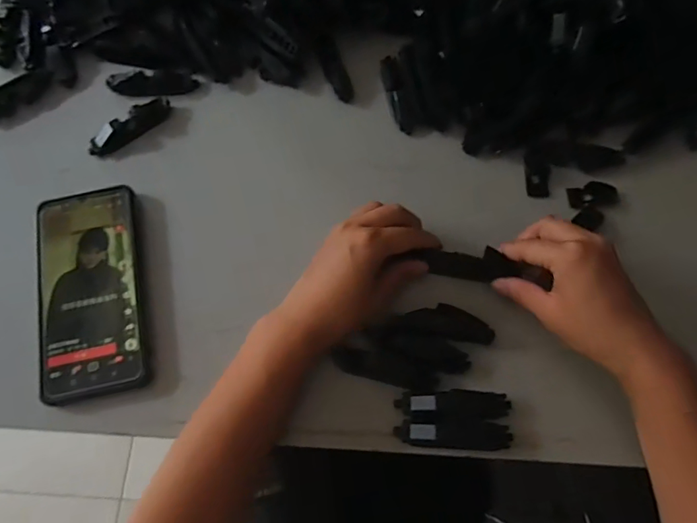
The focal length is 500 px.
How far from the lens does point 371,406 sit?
14.65 inches

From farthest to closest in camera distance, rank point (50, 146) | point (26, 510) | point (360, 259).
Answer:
point (26, 510) → point (50, 146) → point (360, 259)

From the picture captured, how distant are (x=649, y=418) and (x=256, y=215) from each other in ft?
1.073

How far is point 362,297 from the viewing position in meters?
0.355

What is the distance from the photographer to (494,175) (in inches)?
17.43

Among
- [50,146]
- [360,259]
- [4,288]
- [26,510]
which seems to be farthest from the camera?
[26,510]

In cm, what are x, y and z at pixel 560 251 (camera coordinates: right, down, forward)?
(14.5, -0.7, 34.5)

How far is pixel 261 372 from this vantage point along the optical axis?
0.325m

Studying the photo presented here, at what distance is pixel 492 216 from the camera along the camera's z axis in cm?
42.9

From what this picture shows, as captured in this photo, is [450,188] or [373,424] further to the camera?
[450,188]

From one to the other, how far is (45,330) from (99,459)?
2.961ft

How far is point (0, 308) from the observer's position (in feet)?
1.300

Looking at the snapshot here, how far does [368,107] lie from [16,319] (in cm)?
34.3

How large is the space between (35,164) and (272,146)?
20.8 centimetres

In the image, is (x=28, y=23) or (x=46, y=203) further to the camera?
(x=28, y=23)

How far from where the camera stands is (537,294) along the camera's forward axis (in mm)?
365

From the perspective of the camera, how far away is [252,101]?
0.469 m

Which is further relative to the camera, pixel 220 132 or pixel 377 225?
pixel 220 132

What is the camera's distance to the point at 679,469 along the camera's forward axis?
31.6cm

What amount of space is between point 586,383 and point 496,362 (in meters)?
0.066

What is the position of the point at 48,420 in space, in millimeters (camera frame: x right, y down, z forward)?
(-221, 117, 371)

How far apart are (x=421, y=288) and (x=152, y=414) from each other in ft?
0.726

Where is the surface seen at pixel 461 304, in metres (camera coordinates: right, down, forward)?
(0.087, 0.033, 0.391)
